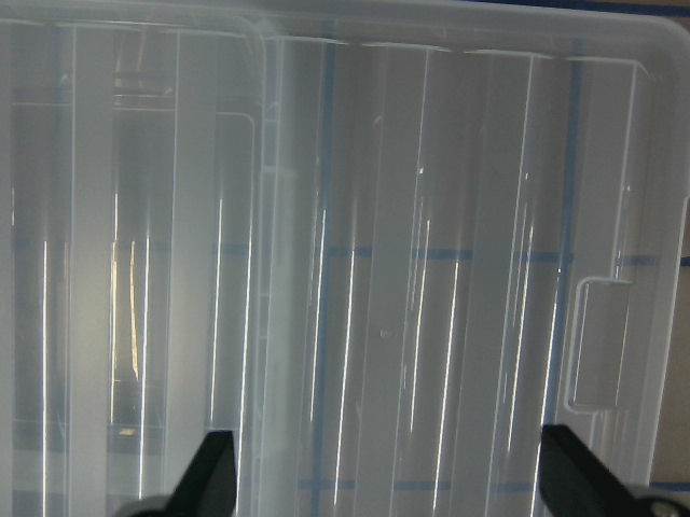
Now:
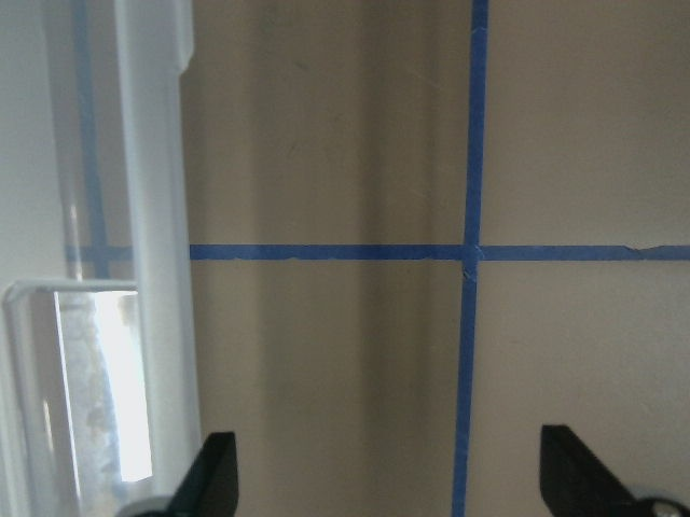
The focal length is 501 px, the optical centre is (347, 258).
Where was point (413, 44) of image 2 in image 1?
[531, 124]
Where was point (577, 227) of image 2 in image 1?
[633, 243]
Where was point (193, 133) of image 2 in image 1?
[388, 175]
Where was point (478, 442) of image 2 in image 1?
[564, 390]
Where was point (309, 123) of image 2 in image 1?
[463, 171]
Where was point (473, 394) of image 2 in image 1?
[562, 356]
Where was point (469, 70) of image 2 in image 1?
[565, 141]
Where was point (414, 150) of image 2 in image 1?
[529, 190]
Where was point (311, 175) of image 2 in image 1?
[461, 204]
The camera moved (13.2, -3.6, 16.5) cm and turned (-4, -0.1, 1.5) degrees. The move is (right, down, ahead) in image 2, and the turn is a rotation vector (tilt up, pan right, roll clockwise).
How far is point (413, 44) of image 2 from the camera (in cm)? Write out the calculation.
Match in image 1: (531, 124)
Lens distortion: small
Corrected for the turn = (531, 124) rotated by (4, 0.1, -1.5) degrees = (532, 81)
Disparity in x = 532 - 413 = 119 px
Pixels from centre = 532 - 347 = 185 px
Depth = (focal length * move right - pixels from centre * move ahead) / disparity = (501 * 13.2 - 185 * 16.5) / 119 = (6613.2 - 3052.5) / 119 = 3560.7 / 119 = 29.9 cm
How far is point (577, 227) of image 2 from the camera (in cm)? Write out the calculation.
Match in image 1: (633, 243)
Lens distortion: small
Corrected for the turn = (633, 243) rotated by (4, 0.1, -1.5) degrees = (635, 200)
Disparity in x = 635 - 577 = 58 px
Pixels from centre = 635 - 347 = 288 px
Depth = (focal length * move right - pixels from centre * move ahead) / disparity = (501 * 13.2 - 288 * 16.5) / 58 = (6613.2 - 4752) / 58 = 1861.2 / 58 = 32.1 cm
